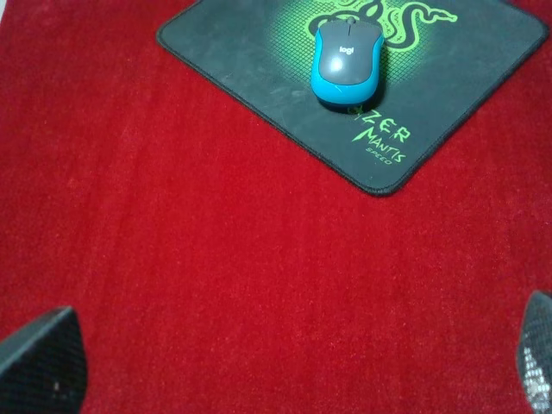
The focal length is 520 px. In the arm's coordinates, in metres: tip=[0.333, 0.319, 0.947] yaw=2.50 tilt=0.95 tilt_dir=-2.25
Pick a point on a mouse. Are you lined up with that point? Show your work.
Mouse: pixel (347, 60)
Going straight down, the gripper lands: below the image
Offset right in the image: about 0.059 m
Offset up in the image: about 0.279 m
Image right, in the arm's axes = (cos(yaw), sin(yaw)) = (cos(2.50), sin(2.50)) = (-0.801, 0.598)
Image up, in the arm's axes = (-sin(yaw), cos(yaw)) = (-0.598, -0.801)
Move = offset right * image right + offset up * image up = 0.059 * (-0.801, 0.598) + 0.279 * (-0.598, -0.801) = (-0.214, -0.188) m
Goal = tip + move = (0.333, 0.319) + (-0.214, -0.188) = (0.119, 0.131) m
Length of the move = sqrt((-0.214)^2 + (-0.188)^2) = 0.285 m
Lined up (within 0.02 m)? 0.285 >= 0.02, so no
